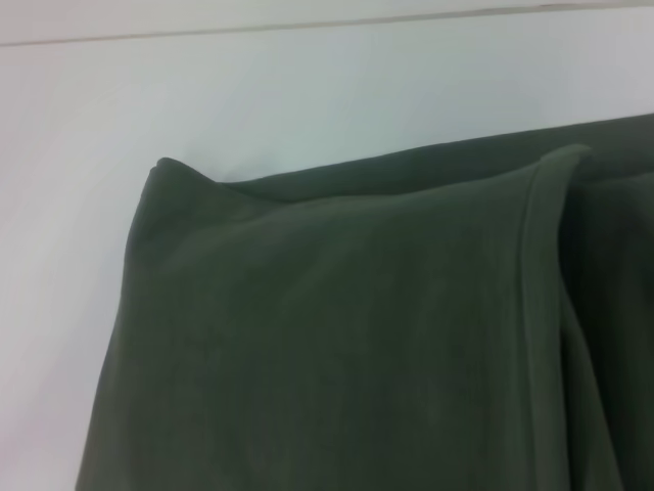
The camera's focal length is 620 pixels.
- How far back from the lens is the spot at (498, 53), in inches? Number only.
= 12.3
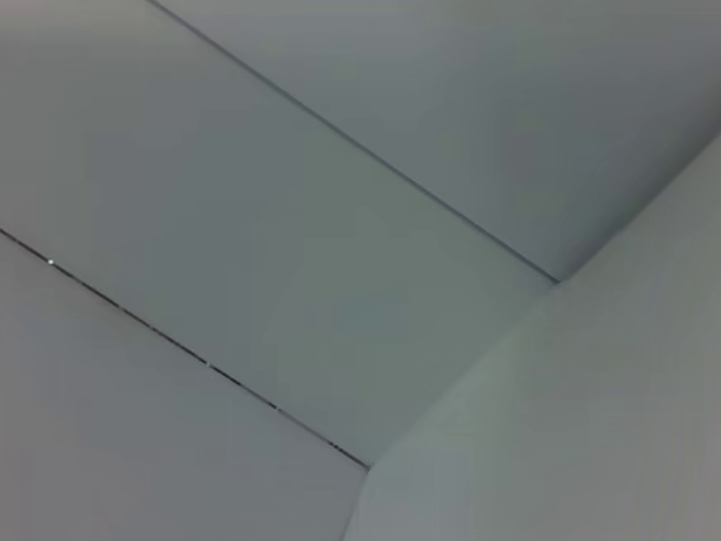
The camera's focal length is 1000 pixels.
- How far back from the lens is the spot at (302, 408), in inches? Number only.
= 48.9
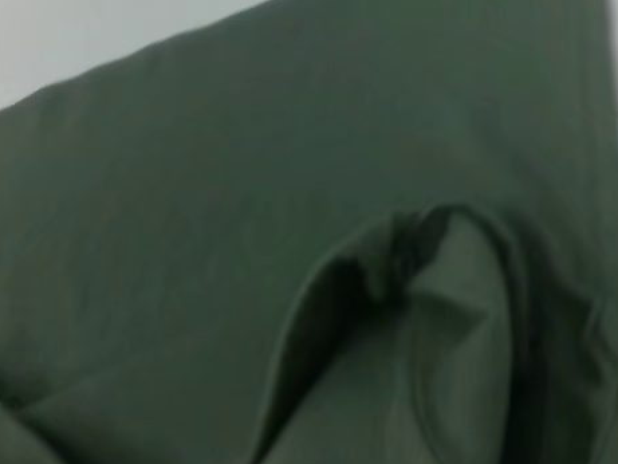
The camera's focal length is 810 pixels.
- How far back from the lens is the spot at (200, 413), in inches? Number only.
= 13.6
